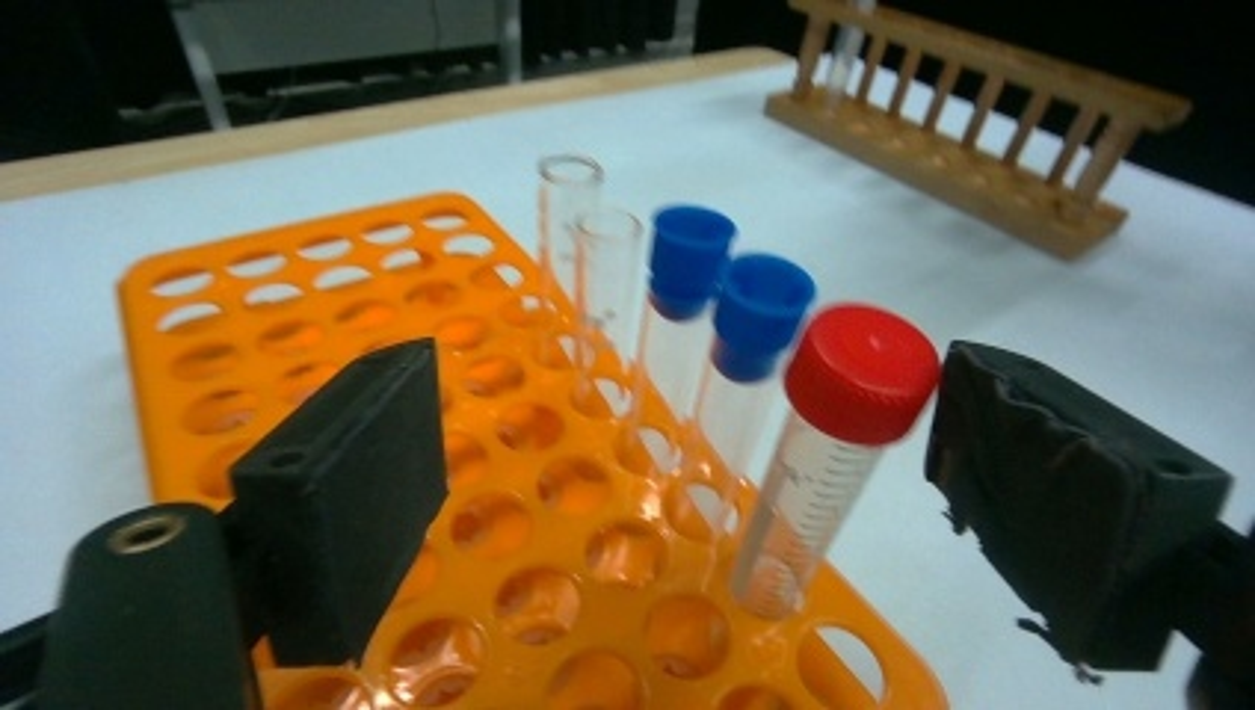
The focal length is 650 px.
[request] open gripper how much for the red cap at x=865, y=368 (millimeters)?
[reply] around 18mm
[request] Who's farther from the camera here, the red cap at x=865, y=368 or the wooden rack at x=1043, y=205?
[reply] the wooden rack
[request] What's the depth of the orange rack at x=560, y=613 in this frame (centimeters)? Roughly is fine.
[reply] around 14cm
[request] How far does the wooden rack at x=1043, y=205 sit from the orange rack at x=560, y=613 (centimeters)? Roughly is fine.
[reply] around 39cm
